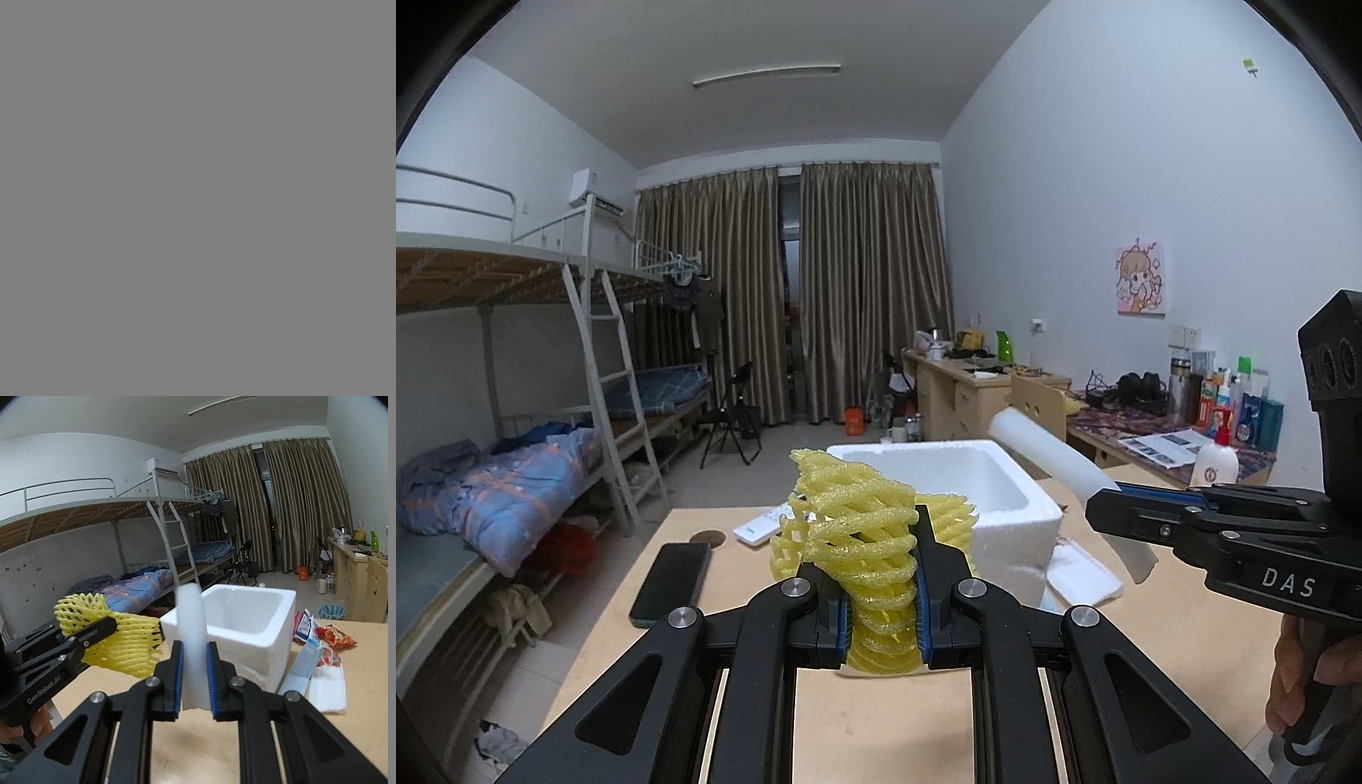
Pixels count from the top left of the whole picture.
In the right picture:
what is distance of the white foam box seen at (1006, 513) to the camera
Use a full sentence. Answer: From where the picture was taken, the white foam box seen at (1006, 513) is about 24 cm away.
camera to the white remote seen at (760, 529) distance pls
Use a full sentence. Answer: The camera sees the white remote seen at (760, 529) at a depth of 49 cm.
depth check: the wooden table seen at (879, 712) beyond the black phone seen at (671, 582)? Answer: No
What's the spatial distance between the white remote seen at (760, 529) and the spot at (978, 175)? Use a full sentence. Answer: Taking depth into account, the white remote seen at (760, 529) and the spot at (978, 175) are 315 cm apart.
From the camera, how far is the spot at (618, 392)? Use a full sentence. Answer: The camera is separated from the spot at (618, 392) by 269 cm.
